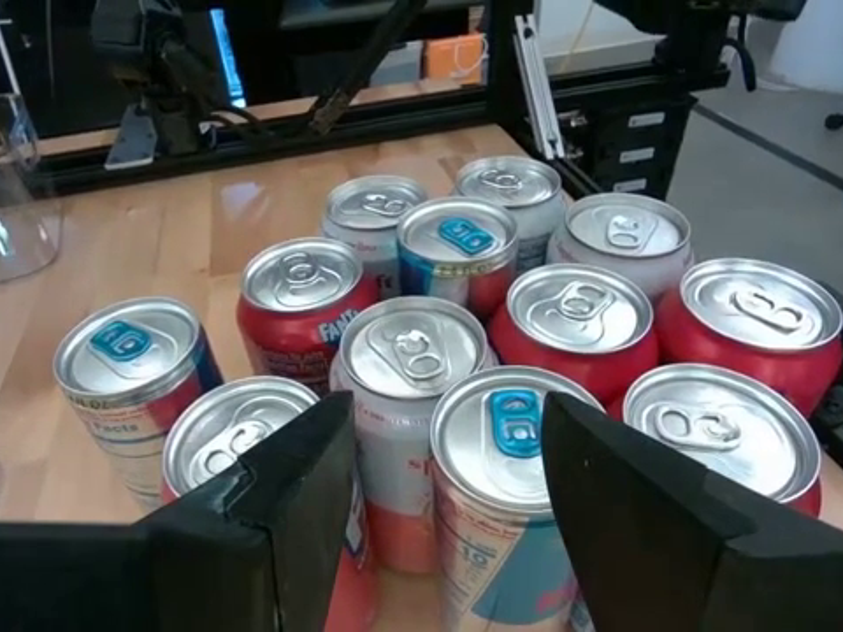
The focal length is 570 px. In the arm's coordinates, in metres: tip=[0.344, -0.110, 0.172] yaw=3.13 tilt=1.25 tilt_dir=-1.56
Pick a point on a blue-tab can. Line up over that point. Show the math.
Blue-tab can: at (508, 580)
Where the gripper would land: below the picture
Offset right in the picture ≈ 0.022 m
Offset up in the picture ≈ 0.011 m
Picture right, in the arm's axes = (cos(yaw), sin(yaw)) = (cos(3.13), sin(3.13)) = (-1.000, 0.012)
Picture up, in the arm's axes = (-sin(yaw), cos(yaw)) = (-0.012, -1.000)
Move = offset right × picture right + offset up × picture up = 0.022 × (-1.000, 0.012) + 0.011 × (-0.012, -1.000) = (-0.022, -0.011) m
New position = tip + move = (0.344, -0.110) + (-0.022, -0.011) = (0.322, -0.121) m
Distance to move = √((-0.022)² + (-0.011)²) = 0.025 m
Lined up to begin with (within 0.02 m)? 0.025 ≥ 0.02, so no
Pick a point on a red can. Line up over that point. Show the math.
Red can: at (750, 318)
Where the gripper would land: below the picture
Offset right in the picture ≈ 0.124 m
Offset up in the picture ≈ 0.091 m
Picture right, in the arm's axes = (cos(yaw), sin(yaw)) = (cos(3.13), sin(3.13)) = (-1.000, 0.012)
Picture up, in the arm's axes = (-sin(yaw), cos(yaw)) = (-0.012, -1.000)
Move = offset right × picture right + offset up × picture up = 0.124 × (-1.000, 0.012) + 0.091 × (-0.012, -1.000) = (-0.125, -0.090) m
New position = tip + move = (0.344, -0.110) + (-0.125, -0.090) = (0.219, -0.200) m
Distance to move = √((-0.125)² + (-0.090)²) = 0.154 m
Lined up to begin with (within 0.02 m)? 0.154 ≥ 0.02, so no
